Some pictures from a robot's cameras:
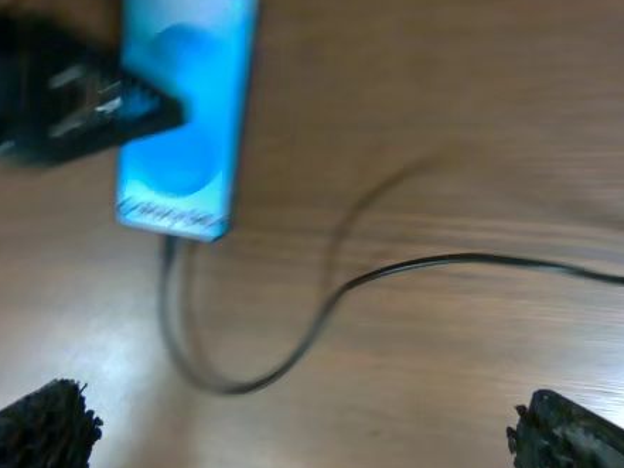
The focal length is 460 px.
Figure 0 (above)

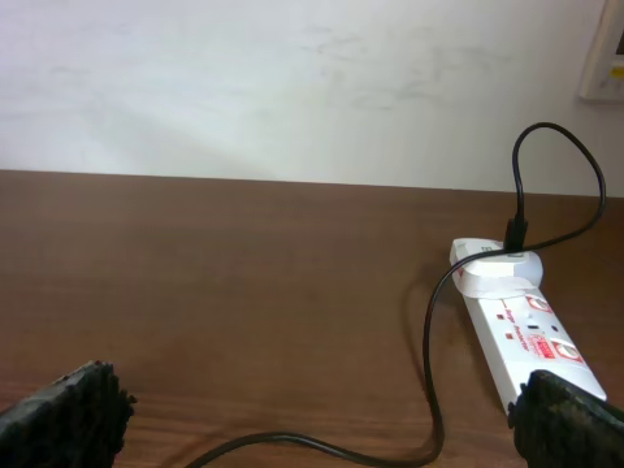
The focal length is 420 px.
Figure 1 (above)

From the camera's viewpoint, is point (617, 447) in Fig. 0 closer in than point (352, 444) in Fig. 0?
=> yes
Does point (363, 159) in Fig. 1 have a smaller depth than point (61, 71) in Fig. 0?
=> no
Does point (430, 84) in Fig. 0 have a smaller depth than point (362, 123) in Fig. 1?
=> yes
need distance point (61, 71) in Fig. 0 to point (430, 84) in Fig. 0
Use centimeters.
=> ~18.5 centimetres
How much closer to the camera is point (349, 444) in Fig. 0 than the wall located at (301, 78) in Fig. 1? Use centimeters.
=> 22.8 centimetres
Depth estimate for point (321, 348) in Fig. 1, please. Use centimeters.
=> ~33.8 centimetres
